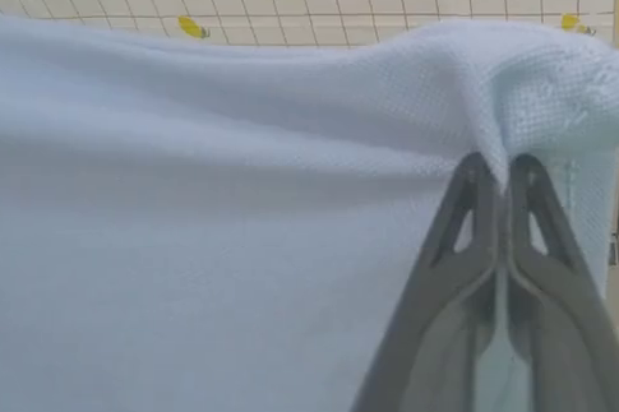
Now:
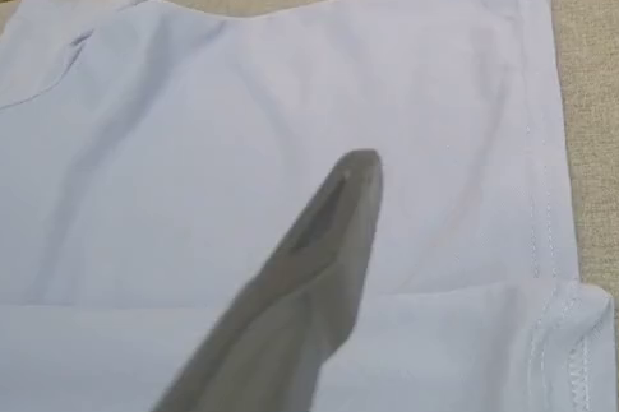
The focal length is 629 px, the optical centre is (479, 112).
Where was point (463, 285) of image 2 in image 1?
out of view
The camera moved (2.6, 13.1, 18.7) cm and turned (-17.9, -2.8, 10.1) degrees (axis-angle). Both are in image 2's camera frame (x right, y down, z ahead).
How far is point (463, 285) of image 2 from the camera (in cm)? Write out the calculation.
In image 1: out of view, so can't triangulate
Estimated depth ≈ 23.8 cm
